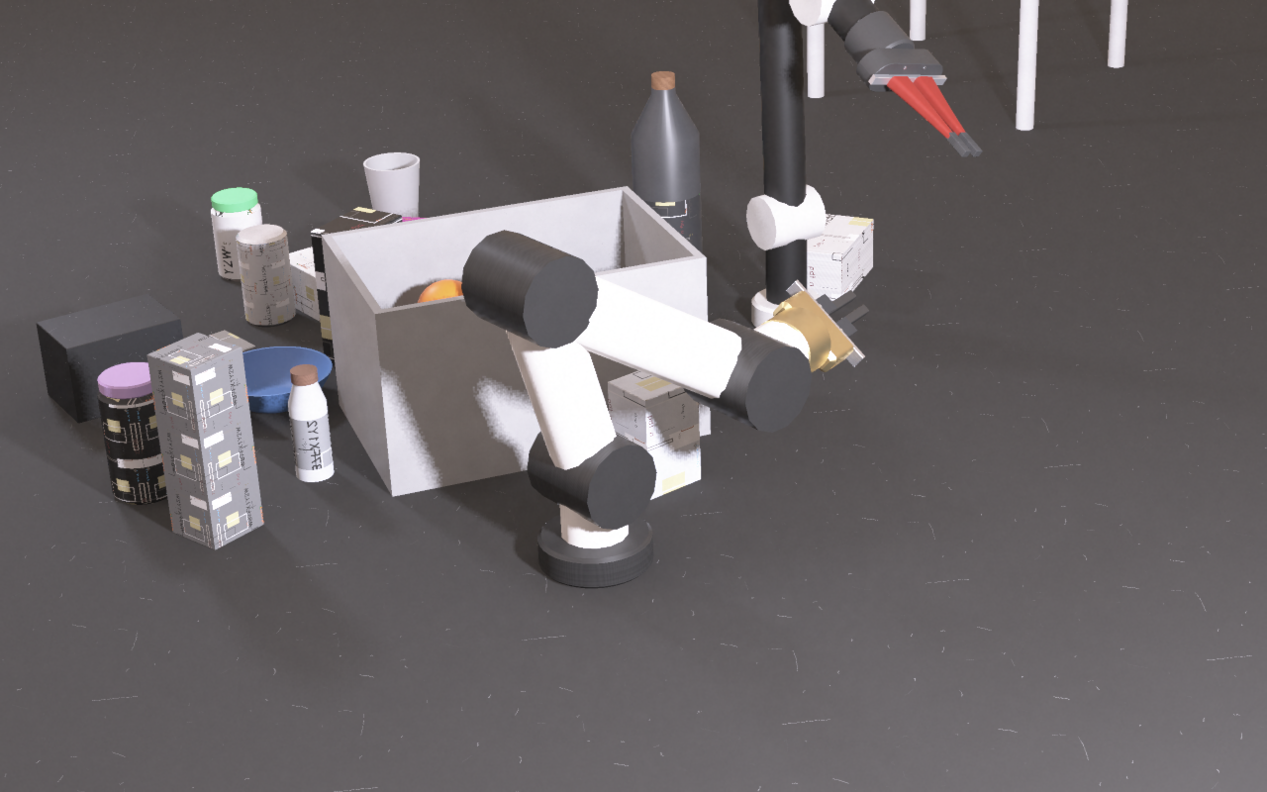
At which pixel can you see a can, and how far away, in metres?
(265, 275), 2.841 metres

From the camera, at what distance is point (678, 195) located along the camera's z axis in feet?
9.173

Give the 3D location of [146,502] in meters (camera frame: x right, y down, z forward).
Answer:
(-0.540, 0.118, 2.427)

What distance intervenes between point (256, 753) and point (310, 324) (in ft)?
3.261

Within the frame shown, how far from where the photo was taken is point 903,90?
2414 mm

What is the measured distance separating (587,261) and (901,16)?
1635 millimetres

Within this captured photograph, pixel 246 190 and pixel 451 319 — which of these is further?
pixel 246 190

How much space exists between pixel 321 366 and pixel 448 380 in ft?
1.114

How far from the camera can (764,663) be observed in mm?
2086

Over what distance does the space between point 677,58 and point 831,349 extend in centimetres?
170.1

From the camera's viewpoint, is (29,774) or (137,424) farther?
(137,424)

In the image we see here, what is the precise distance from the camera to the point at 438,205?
3.273 m

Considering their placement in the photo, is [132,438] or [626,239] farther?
[626,239]

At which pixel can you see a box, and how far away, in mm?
(658, 426), 2368 mm

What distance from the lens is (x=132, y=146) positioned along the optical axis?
11.762ft

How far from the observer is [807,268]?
109.73 inches

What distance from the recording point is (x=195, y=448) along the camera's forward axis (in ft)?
7.498

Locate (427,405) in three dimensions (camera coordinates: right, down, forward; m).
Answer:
(-0.226, 0.010, 2.397)

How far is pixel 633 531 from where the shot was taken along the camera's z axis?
2.261m
